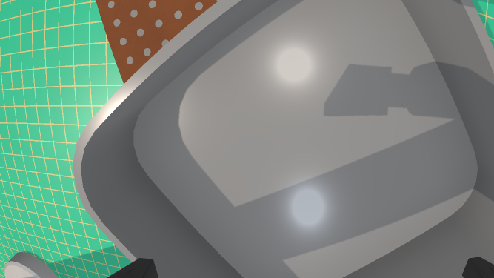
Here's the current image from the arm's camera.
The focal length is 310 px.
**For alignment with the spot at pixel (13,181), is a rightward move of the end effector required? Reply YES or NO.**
NO

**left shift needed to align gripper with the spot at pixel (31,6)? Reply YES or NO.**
YES

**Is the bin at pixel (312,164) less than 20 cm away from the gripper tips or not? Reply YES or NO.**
YES

